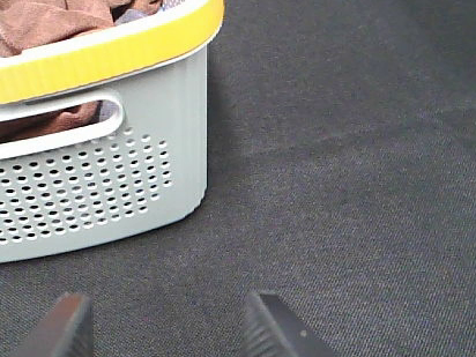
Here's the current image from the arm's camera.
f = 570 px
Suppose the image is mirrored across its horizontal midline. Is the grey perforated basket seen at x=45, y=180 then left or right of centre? left
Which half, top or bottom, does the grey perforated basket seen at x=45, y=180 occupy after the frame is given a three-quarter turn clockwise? bottom
